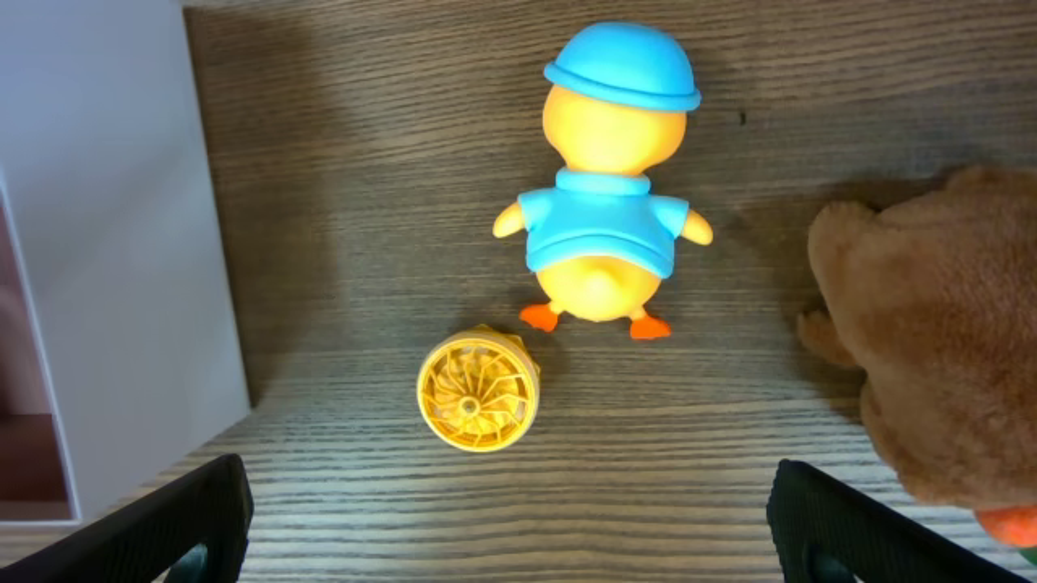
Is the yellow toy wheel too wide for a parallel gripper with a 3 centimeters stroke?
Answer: Yep.
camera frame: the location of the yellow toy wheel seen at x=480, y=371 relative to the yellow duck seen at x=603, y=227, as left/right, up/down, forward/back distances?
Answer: Left: 4.4 centimeters; down: 5.5 centimeters; forward: 3.9 centimeters.
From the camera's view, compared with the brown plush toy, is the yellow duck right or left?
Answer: Left.
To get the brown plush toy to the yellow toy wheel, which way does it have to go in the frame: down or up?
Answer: Down.
